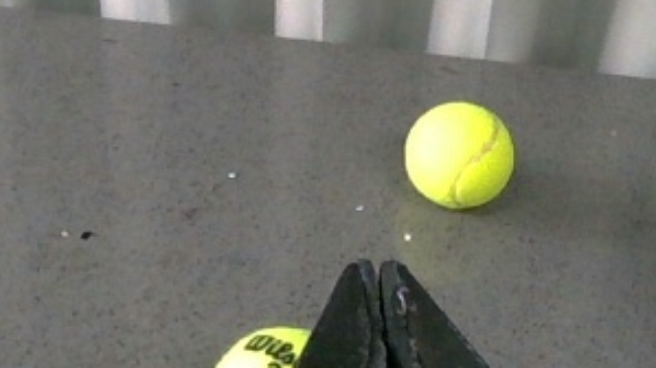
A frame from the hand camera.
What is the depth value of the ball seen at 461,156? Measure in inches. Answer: Maybe 20.8 in.
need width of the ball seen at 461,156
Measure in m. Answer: The ball seen at 461,156: about 0.065 m.
